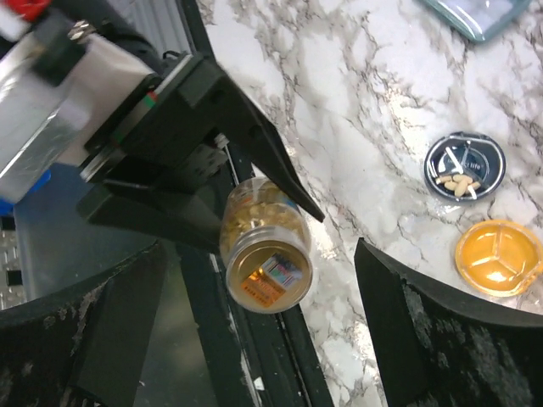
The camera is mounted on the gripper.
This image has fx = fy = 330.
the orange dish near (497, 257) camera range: 0.332m
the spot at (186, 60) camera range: 0.150m
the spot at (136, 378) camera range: 0.112m
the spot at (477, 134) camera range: 0.341m
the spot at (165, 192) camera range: 0.207m
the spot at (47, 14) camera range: 0.104m
